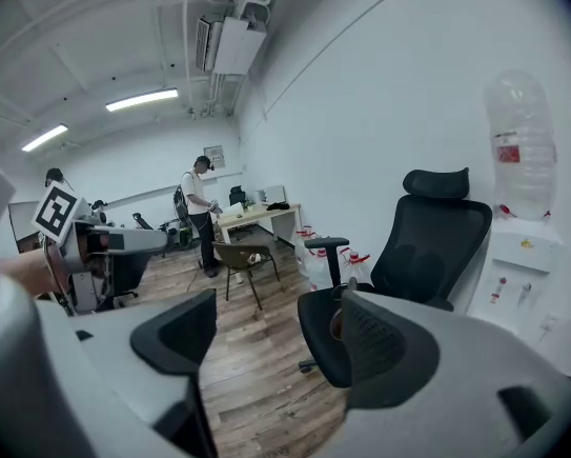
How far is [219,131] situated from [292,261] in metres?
3.494

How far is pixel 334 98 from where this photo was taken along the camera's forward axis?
0.996 m

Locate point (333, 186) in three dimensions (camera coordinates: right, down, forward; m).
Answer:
(0.440, -0.374, 1.362)

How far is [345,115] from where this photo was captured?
99.0 cm

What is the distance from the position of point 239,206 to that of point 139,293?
1.953m

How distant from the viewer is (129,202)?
8.647 feet

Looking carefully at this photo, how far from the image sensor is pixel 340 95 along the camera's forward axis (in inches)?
37.20

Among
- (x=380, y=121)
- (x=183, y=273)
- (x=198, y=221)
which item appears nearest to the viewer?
(x=380, y=121)

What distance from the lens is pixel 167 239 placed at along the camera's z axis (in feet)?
0.571

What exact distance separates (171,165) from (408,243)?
4200 millimetres

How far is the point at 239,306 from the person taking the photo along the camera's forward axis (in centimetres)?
144.2

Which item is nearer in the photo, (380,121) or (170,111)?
(380,121)

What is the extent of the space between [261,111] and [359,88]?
1.834 metres

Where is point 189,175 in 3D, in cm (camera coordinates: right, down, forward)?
(-125.6, -68.9, 178.2)

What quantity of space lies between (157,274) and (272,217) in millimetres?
2259

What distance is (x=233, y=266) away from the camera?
1385 mm

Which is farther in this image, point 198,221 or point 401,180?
point 198,221

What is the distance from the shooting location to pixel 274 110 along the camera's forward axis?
1780mm

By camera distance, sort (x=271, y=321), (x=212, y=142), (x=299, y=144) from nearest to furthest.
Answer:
1. (x=271, y=321)
2. (x=299, y=144)
3. (x=212, y=142)

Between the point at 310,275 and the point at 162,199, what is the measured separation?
3.646 meters

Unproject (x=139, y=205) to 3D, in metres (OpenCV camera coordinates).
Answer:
(-3.355, -0.461, 2.767)

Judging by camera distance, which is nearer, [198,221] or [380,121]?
[380,121]

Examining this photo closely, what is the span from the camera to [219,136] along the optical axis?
3.282 metres
